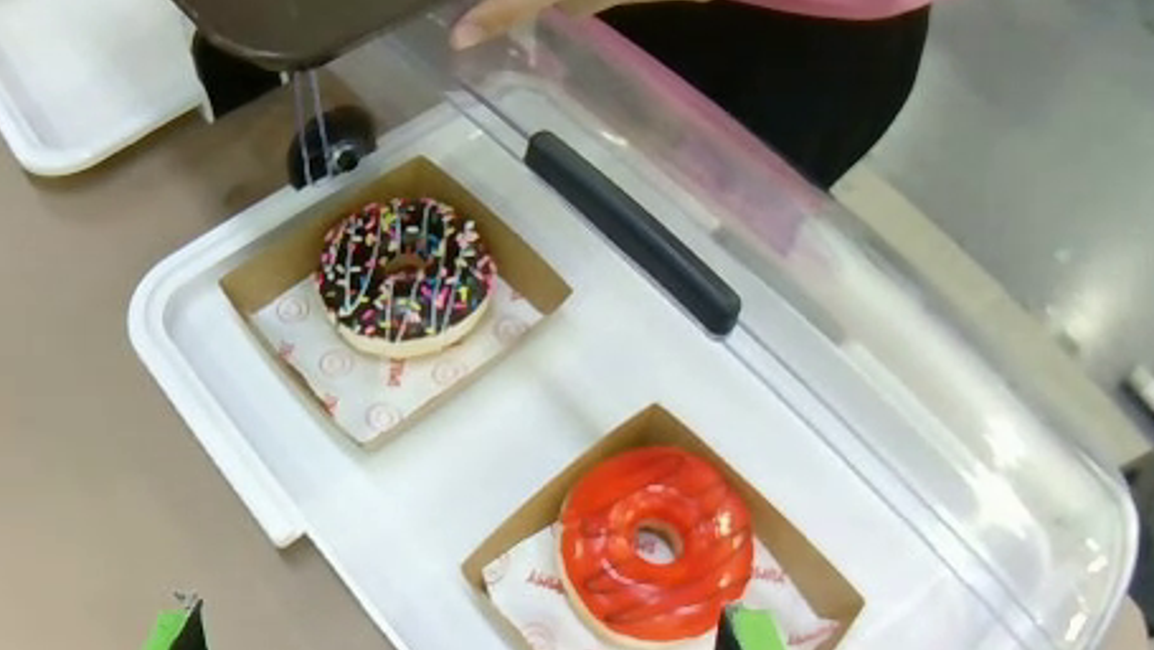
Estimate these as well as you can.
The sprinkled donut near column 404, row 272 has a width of 89 mm.
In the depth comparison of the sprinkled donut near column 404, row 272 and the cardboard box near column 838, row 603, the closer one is the cardboard box.
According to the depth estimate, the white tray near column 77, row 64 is 619 mm from the camera.
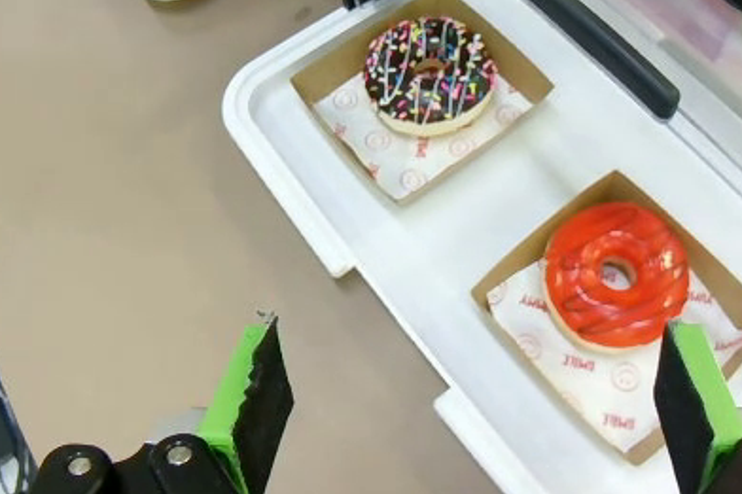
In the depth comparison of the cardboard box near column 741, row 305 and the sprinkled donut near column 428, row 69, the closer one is the cardboard box.
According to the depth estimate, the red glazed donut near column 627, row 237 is 408 mm from the camera.
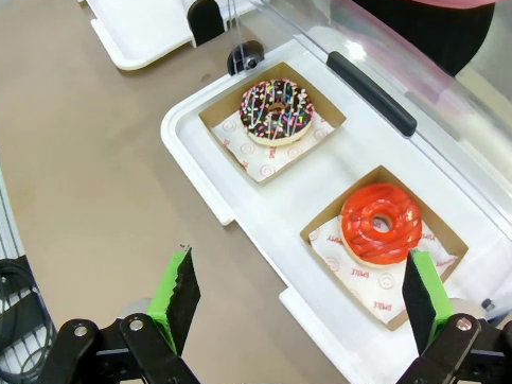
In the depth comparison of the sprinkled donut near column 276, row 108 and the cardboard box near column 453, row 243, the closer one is the cardboard box.
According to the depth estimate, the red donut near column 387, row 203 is 408 mm from the camera.
